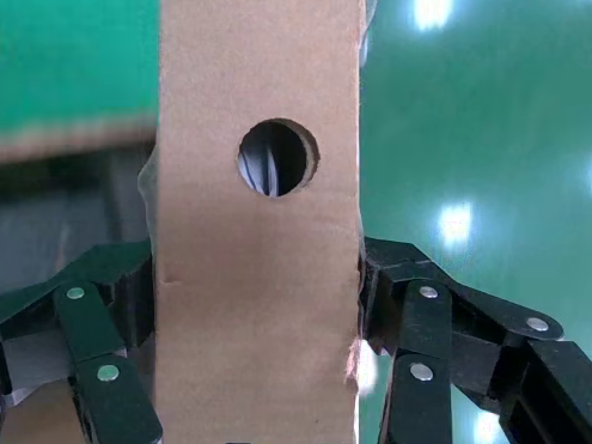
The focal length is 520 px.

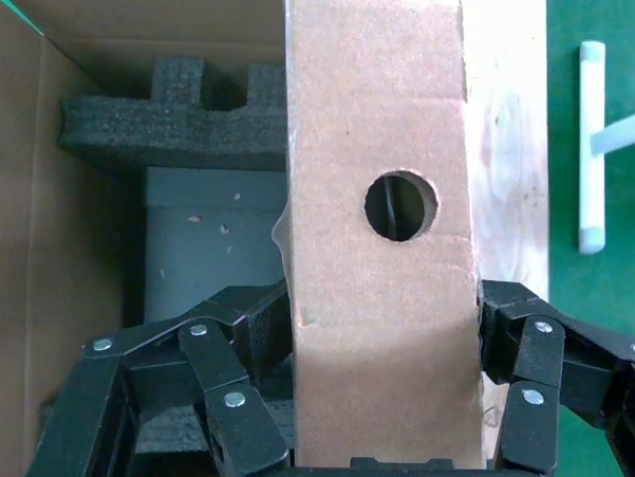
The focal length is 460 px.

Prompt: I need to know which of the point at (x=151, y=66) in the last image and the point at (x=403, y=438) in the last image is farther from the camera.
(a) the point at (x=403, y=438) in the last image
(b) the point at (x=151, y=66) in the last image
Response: (b) the point at (x=151, y=66) in the last image

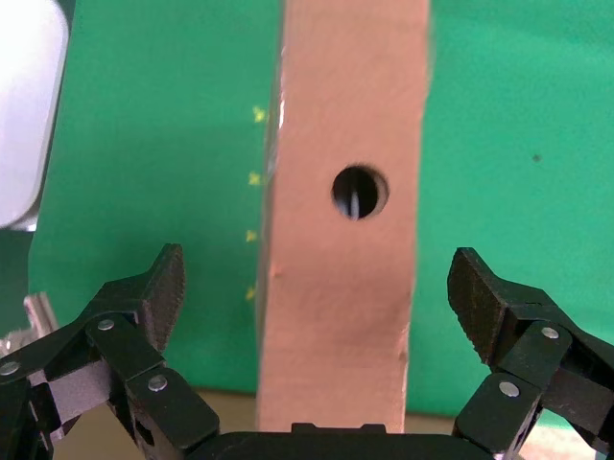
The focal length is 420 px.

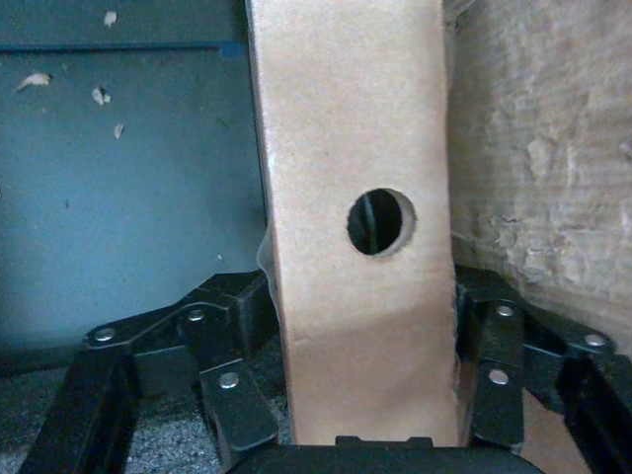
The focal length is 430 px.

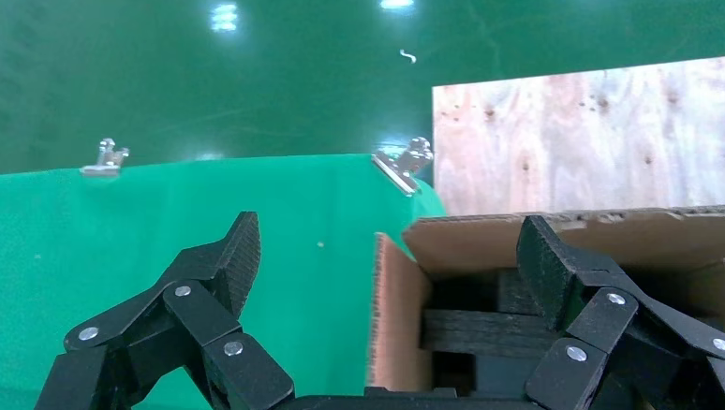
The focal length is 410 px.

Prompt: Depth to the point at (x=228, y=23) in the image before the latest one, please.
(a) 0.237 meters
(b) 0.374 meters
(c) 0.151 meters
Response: (a) 0.237 meters

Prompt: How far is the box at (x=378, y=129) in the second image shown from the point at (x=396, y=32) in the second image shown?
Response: 0.028 meters

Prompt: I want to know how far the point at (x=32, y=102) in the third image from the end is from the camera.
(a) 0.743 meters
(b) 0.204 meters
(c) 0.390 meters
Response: (c) 0.390 meters

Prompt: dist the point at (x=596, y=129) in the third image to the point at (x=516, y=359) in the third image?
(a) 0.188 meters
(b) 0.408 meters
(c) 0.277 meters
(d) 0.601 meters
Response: (b) 0.408 meters

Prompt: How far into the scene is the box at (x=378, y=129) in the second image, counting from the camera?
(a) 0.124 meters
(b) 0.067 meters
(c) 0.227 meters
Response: (a) 0.124 meters

